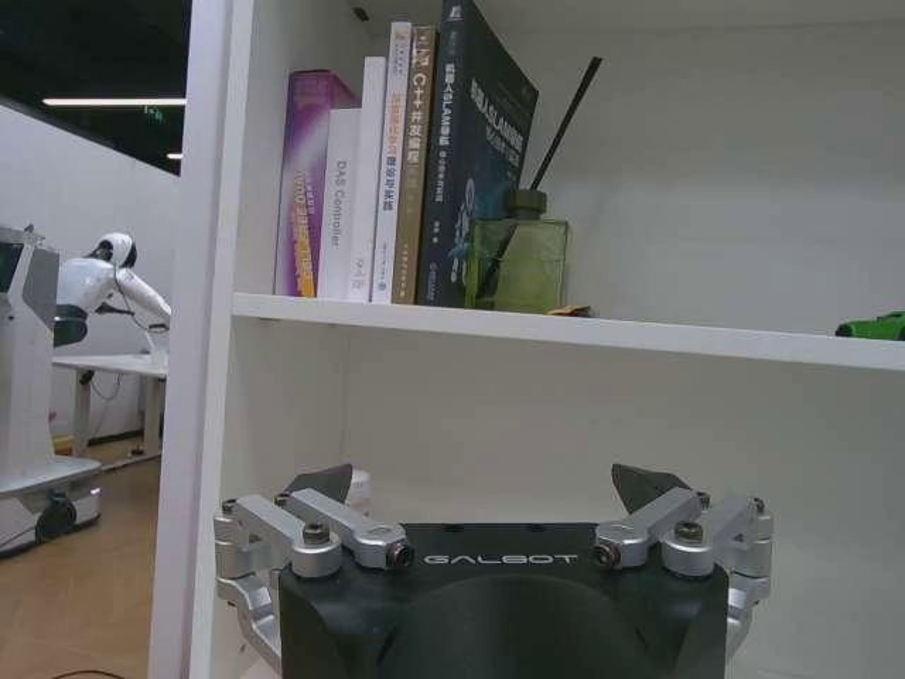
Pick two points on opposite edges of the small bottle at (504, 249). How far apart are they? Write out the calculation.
Physical size ≈ 8.4 cm
Endpoints: (471, 247), (564, 253)
Size in the image = √((564 - 471)² + (253 - 247)²) = 93 px
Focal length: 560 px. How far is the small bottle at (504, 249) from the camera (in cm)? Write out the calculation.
Distance = focal length × physical size / size in the image = 560 × 8.4 / 93 = 50.6 cm
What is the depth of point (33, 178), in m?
3.370
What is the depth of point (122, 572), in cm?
213.5
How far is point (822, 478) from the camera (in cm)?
55.3
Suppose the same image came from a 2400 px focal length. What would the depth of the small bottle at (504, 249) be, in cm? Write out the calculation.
Distance = focal length × physical size / size in the image = 2400 × 8.4 / 93 = 216.8 cm
